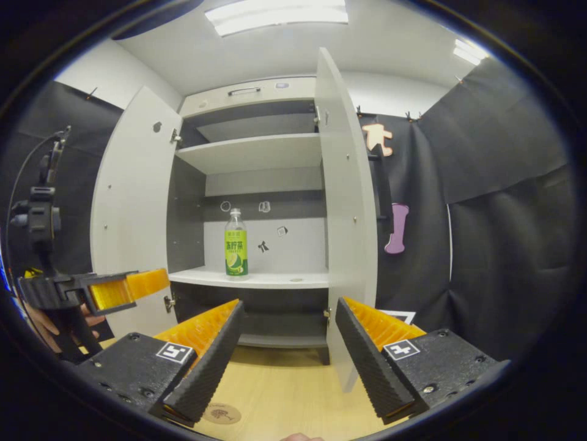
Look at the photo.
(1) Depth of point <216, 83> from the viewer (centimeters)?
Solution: 51.9 cm
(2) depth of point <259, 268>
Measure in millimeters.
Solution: 738 mm
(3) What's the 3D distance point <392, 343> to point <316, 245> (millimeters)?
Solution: 662 mm
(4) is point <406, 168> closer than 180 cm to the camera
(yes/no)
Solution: yes
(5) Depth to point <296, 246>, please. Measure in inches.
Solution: 29.1 in
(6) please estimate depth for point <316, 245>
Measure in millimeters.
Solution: 734 mm
